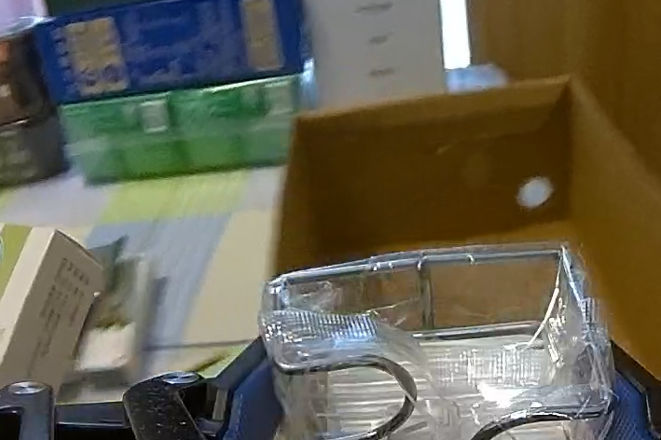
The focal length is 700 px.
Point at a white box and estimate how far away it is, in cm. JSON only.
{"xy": [371, 4], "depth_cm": 64.8}
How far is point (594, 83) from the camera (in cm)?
91.4
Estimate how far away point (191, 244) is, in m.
0.60
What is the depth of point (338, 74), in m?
0.68
